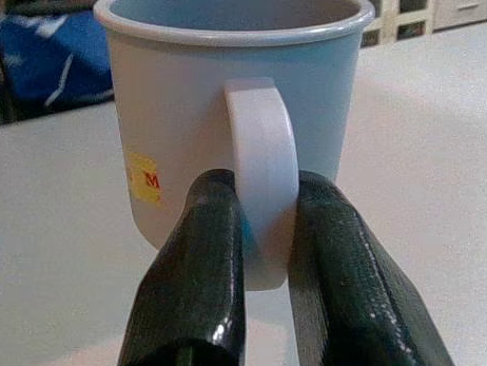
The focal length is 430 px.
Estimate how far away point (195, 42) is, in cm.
10.1
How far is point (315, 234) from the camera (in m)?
0.072
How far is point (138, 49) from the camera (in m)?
0.115
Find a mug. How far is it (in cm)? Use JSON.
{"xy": [234, 70], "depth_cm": 10.4}
